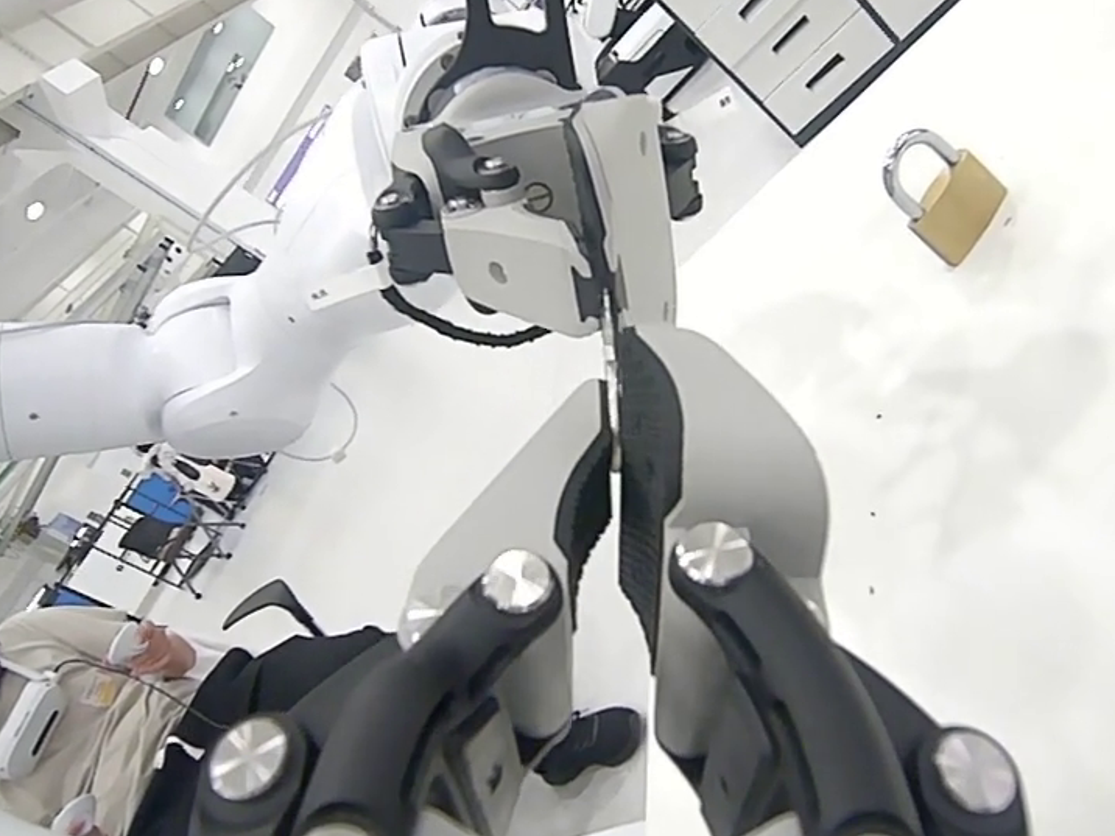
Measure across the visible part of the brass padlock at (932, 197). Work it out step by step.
Actual size ≈ 4.0 cm
Endpoints: (910, 221), (973, 157)
Size in the image = sqrt((973 - 910)^2 + (221 - 157)^2) = 90 px
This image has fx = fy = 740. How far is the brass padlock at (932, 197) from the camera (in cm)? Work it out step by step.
Distance = focal length * actual size / size in the image = 740 * 4.0 / 90 = 32.9 cm
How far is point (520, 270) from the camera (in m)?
0.176
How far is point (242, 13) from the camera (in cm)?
555.5
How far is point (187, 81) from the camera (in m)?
5.576
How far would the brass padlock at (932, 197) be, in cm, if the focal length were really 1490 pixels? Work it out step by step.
Distance = focal length * actual size / size in the image = 1490 * 4.0 / 90 = 66.2 cm
